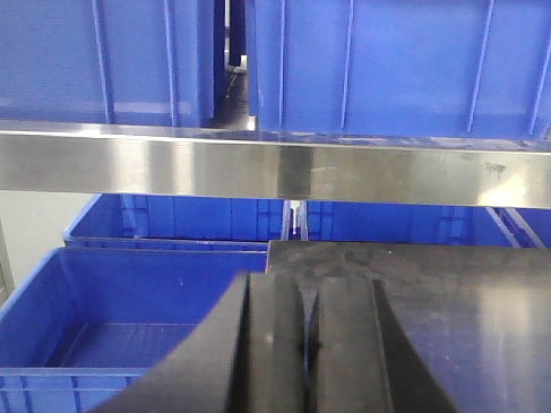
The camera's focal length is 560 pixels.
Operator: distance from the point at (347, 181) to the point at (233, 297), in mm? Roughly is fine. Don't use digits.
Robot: Four hundred thirty-eight millimetres.
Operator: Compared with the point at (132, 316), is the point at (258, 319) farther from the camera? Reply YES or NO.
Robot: NO.
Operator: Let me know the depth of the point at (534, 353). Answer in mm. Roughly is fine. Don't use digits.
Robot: Four hundred seventeen millimetres.
